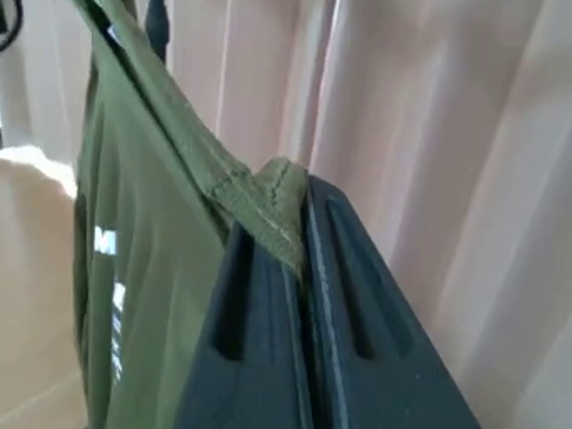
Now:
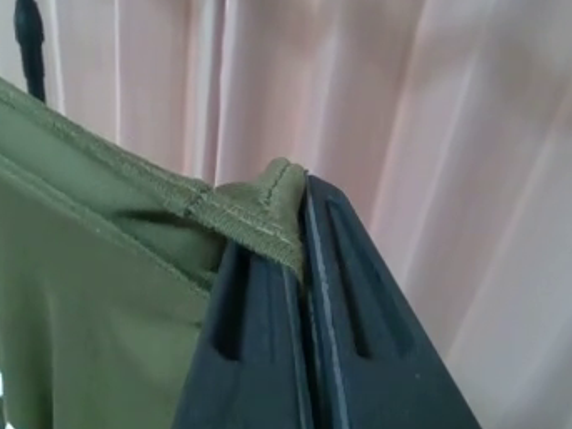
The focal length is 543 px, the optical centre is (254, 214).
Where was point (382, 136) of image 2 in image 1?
[479, 154]
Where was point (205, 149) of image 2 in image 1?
[300, 154]
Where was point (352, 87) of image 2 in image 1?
[453, 104]
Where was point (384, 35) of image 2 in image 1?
[491, 55]
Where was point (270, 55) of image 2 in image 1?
[373, 68]
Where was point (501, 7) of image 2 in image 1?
out of view
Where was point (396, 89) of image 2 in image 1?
[498, 109]
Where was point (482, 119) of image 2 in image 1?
out of view
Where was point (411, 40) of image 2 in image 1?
[518, 61]
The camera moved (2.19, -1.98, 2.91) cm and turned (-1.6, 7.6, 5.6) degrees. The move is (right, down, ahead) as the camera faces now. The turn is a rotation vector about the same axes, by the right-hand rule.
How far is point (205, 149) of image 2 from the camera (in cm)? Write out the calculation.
Match in image 1: (300, 154)
Lens distortion: small
Corrected for the turn = (300, 154) rotated by (1.6, -7.6, -5.6) degrees = (221, 138)
Parallax in x = 221 - 205 = 16 px
Pixels from centre = 221 - 254 = -33 px
Depth = (focal length * move right - pixels from centre * move ahead) / parallax = (543 * 2.19 - (-33) * 2.91) / 16 = (1189.17 - (-96.03)) / 16 = 1285.2 / 16 = 80.3 cm
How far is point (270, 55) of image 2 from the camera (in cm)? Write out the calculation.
Match in image 1: (373, 68)
Lens distortion: small
Corrected for the turn = (373, 68) rotated by (1.6, -7.6, -5.6) degrees = (285, 47)
Parallax in x = 285 - 270 = 15 px
Pixels from centre = 285 - 254 = 31 px
Depth = (focal length * move right - pixels from centre * move ahead) / parallax = (543 * 2.19 - 31 * 2.91) / 15 = (1189.17 - 90.21) / 15 = 1098.96 / 15 = 73.3 cm
